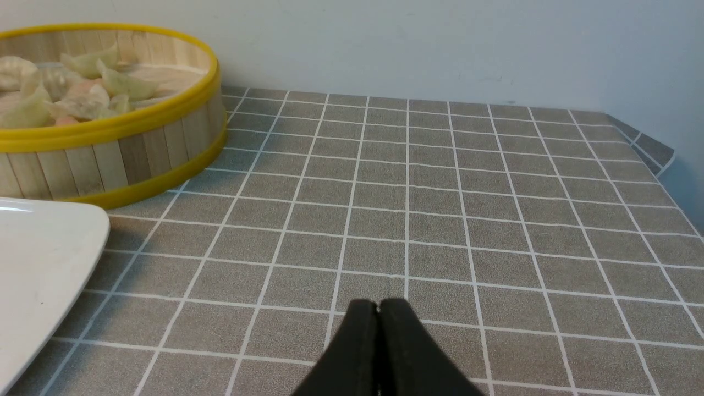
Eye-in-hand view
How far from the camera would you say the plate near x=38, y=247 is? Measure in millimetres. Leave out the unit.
346
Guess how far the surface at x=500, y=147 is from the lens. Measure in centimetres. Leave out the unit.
49.3
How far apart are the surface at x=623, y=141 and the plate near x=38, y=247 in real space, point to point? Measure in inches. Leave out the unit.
20.7
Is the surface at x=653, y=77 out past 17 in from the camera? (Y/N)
Y
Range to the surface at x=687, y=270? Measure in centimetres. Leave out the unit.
35.5
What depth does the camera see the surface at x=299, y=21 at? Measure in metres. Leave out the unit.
0.554
